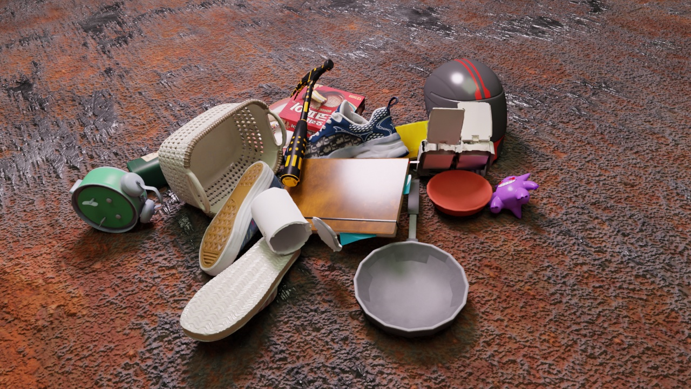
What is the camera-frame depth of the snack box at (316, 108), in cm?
111.8
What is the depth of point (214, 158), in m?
0.921
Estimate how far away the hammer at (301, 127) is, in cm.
100.6
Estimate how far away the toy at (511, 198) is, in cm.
92.7
